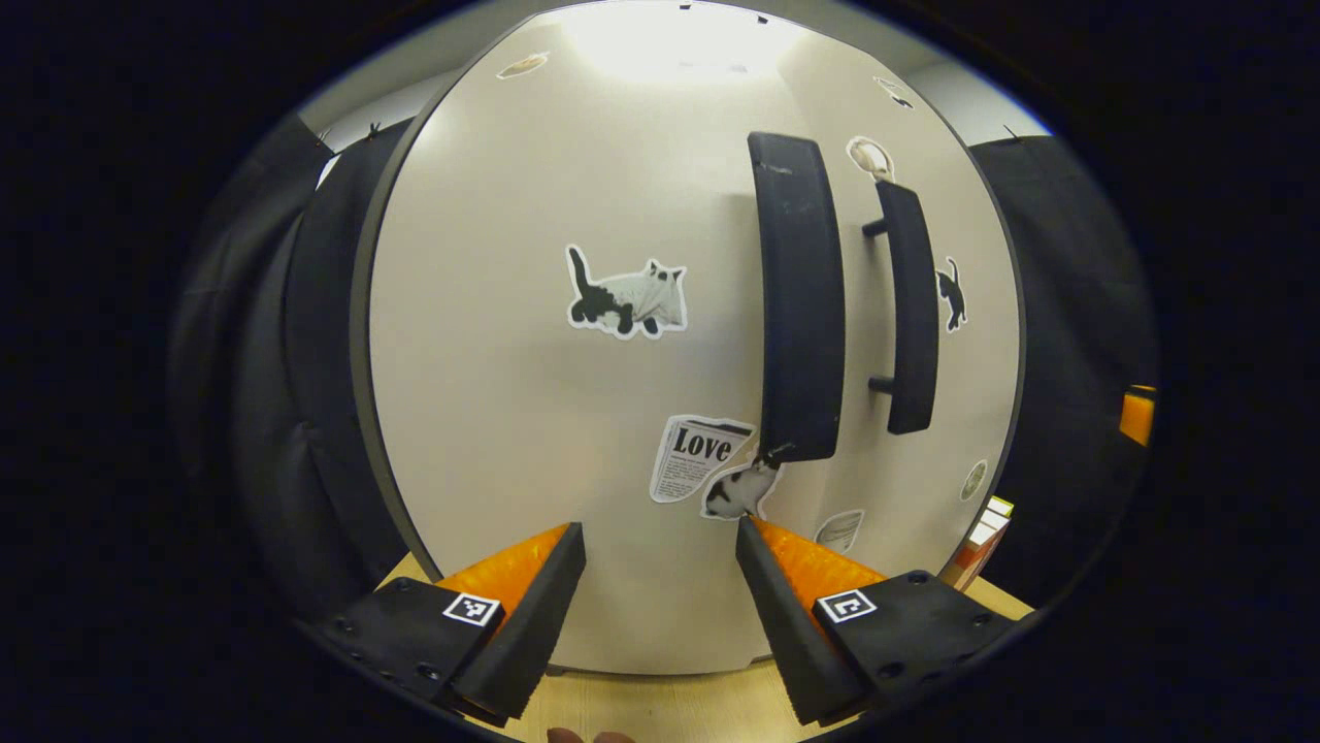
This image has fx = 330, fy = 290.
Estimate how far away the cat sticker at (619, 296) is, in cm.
15.1
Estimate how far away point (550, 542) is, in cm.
12.3
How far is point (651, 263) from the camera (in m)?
0.142
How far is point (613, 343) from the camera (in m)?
0.147
